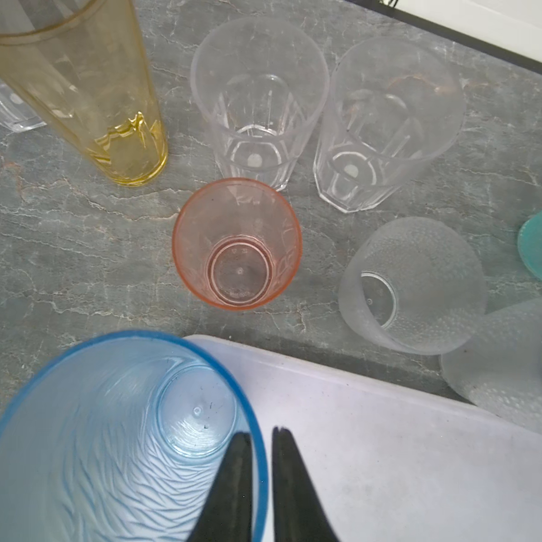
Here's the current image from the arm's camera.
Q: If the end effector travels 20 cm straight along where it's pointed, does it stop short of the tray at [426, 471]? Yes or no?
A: No.
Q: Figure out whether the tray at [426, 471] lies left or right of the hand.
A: Right.
